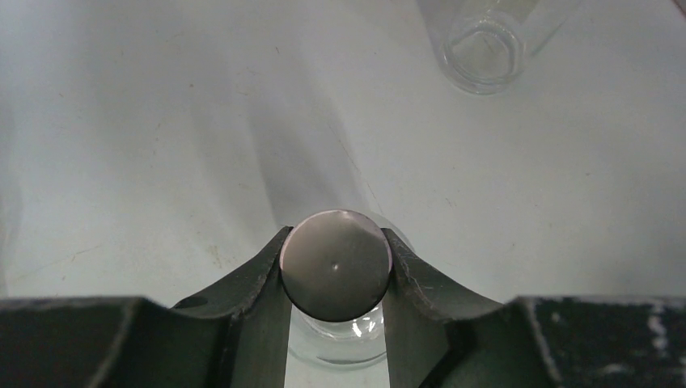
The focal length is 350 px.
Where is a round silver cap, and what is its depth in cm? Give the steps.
Pixel: (334, 260)
Edge pixels: (280, 265), (391, 265)
Size in pixels = 391 - 280 = 111 px
Real size ≈ 3.2 cm
Depth = focal length * real size / size in pixels = 350 * 3.2 / 111 = 10.1 cm
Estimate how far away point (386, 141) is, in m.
0.371
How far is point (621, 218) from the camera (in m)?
0.350
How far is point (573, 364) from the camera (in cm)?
3.0
